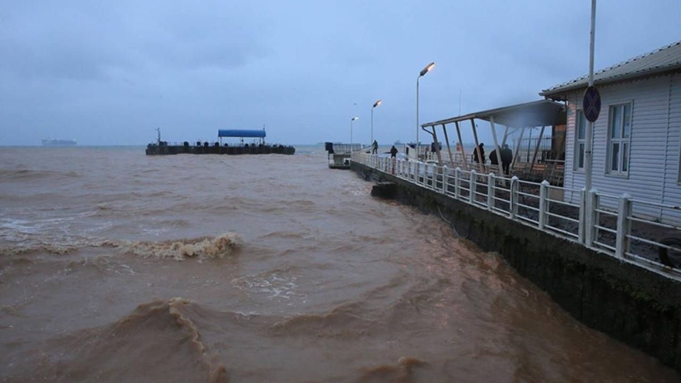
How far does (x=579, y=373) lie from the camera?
567cm

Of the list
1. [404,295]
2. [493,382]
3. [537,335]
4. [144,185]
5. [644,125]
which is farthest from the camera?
[144,185]

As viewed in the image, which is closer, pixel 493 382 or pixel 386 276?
pixel 493 382

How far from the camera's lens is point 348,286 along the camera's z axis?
8859 mm

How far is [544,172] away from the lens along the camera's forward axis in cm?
1733

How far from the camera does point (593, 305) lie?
21.9 ft

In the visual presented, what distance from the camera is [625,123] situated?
34.3 feet

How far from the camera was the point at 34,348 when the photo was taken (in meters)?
6.27

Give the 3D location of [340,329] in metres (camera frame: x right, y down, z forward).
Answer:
(0.00, 2.00, 6.96)

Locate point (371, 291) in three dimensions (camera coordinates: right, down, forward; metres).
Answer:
(0.55, 1.78, 8.54)

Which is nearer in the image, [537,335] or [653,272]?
[653,272]

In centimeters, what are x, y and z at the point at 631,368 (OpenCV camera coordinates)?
(338, 206, 556)

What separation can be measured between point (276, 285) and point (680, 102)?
8.36 m

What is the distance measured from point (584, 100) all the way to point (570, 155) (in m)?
4.86

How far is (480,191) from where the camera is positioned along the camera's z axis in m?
15.7

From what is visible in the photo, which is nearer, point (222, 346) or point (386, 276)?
point (222, 346)

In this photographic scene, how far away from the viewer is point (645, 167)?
9.75m

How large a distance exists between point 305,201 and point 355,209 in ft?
10.2

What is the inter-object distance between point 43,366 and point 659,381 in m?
7.10

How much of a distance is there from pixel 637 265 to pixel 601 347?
1.16 metres

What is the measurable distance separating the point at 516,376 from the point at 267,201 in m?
16.2

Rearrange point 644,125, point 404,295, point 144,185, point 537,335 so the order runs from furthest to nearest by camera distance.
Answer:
point 144,185 > point 644,125 > point 404,295 > point 537,335

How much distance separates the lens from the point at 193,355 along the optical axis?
241 inches
